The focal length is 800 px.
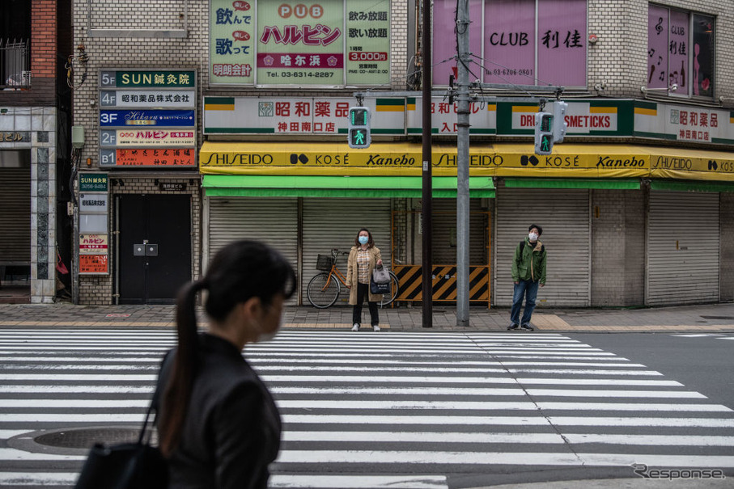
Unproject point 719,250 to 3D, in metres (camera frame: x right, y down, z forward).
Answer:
(9.26, 0.17, 20.98)

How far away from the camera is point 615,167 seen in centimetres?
1845

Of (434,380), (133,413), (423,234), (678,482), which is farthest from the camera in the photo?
(423,234)

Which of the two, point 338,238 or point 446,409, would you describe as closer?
point 446,409

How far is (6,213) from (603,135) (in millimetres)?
15811

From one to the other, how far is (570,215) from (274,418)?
17.8 metres

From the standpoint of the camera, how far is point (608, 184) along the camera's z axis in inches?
728

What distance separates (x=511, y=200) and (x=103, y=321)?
32.0 feet

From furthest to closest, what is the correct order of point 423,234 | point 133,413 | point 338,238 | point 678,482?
1. point 338,238
2. point 423,234
3. point 133,413
4. point 678,482

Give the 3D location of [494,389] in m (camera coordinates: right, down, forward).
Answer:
(1.49, 1.68, 9.29)

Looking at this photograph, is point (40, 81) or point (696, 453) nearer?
point (696, 453)

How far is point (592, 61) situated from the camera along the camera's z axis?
19.5m

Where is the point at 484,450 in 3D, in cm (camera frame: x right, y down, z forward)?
(99, 174, 675)

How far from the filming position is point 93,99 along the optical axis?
19250mm

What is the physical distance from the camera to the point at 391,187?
18.2 meters

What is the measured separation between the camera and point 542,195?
19.3 m

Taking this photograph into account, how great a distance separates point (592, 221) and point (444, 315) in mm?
4452

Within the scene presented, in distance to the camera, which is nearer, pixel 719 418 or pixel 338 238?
pixel 719 418

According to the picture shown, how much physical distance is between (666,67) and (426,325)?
32.3 feet

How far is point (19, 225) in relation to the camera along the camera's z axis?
2183 centimetres

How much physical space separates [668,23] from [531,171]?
234 inches

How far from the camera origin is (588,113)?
63.2 feet

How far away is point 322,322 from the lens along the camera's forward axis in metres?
17.0
